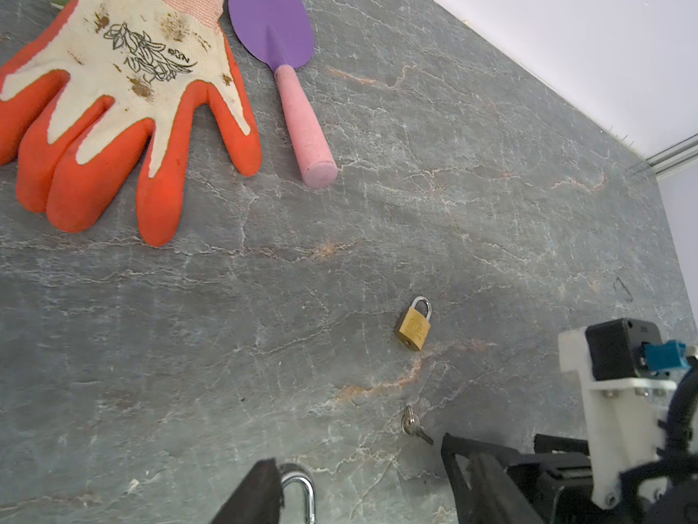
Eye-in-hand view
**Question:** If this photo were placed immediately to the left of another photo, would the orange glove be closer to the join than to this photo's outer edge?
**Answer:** no

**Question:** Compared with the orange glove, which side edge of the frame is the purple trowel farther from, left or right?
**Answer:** left

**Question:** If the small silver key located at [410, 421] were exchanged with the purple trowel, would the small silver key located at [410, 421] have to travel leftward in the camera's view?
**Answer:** yes

